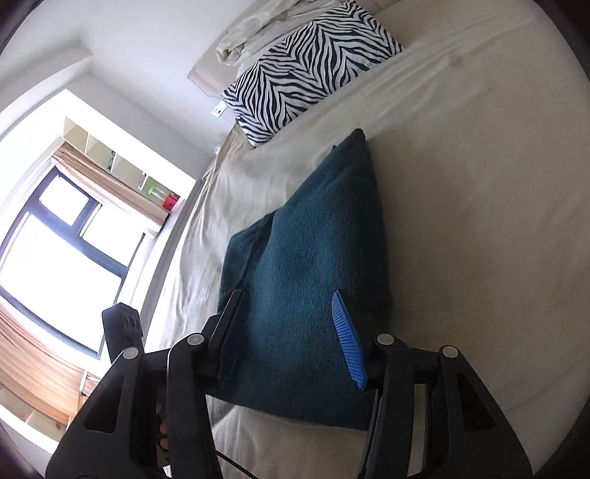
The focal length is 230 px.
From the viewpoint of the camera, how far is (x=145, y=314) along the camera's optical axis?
1158mm

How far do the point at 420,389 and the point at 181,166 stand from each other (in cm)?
209.3

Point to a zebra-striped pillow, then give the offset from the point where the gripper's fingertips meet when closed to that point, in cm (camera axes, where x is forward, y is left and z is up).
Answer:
[314,62], offset (33.1, -6.4, 49.0)

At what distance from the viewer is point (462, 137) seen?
0.507ft

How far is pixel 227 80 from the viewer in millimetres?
1291

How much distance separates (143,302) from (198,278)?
109.4cm

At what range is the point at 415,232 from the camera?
161mm

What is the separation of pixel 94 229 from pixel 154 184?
83.2 centimetres

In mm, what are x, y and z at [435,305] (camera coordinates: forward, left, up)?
(122, -95, -44)

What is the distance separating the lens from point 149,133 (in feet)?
5.254

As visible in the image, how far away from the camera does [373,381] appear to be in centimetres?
6.1

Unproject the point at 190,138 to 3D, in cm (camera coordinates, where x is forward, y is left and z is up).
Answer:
(186.1, 93.0, 93.8)

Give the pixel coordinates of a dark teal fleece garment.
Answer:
(314, 236)

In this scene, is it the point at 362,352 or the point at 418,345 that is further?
the point at 418,345

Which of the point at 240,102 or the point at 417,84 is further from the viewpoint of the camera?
the point at 240,102

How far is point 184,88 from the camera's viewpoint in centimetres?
144.5

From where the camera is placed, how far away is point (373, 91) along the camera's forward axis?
0.319 metres

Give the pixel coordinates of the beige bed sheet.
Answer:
(479, 220)

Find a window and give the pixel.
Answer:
[62, 251]

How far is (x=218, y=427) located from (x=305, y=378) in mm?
184
